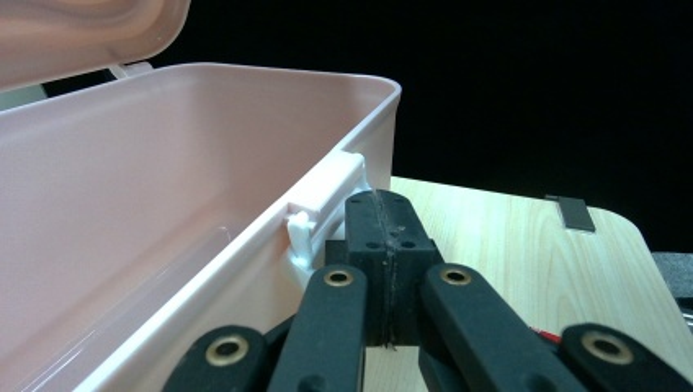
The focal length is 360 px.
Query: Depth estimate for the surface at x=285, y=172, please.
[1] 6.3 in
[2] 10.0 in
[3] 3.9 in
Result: 2
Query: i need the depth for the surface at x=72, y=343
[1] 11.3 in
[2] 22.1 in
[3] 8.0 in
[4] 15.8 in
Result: 3
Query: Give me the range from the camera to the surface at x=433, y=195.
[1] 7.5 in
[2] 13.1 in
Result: 2
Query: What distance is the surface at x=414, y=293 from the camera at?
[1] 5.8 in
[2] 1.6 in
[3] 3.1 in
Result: 3
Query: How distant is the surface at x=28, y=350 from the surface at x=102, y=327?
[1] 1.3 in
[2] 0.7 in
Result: 1
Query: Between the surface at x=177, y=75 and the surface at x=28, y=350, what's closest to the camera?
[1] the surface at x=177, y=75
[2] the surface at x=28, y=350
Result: 2
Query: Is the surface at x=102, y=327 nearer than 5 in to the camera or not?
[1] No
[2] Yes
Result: 1
